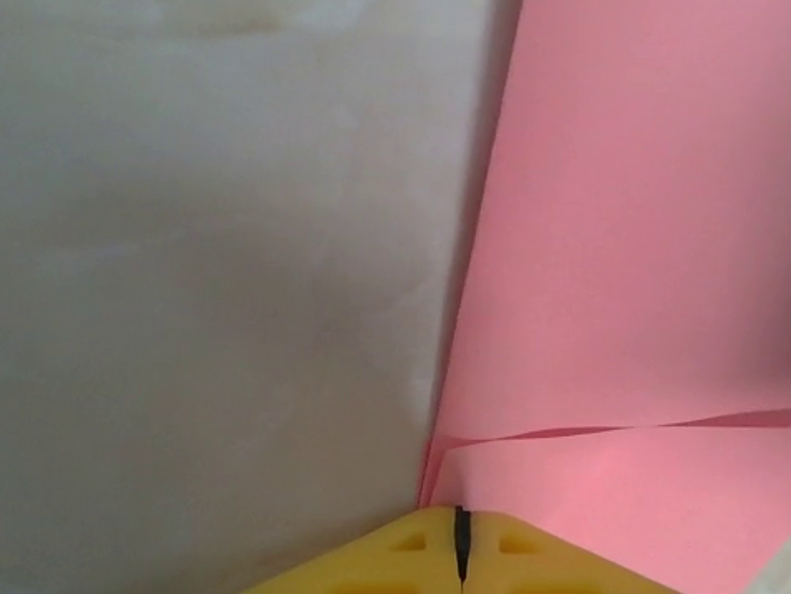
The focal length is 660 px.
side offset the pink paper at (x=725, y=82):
Right: 4.1 centimetres.
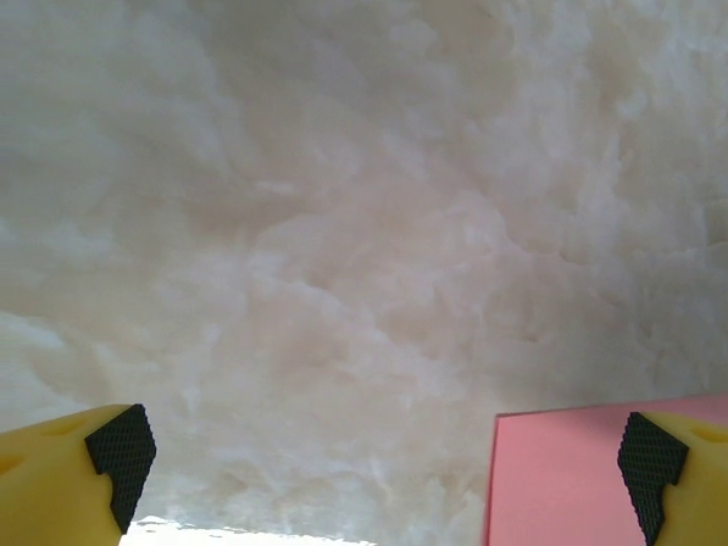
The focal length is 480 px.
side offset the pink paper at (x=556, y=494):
Right: 8.8 centimetres.
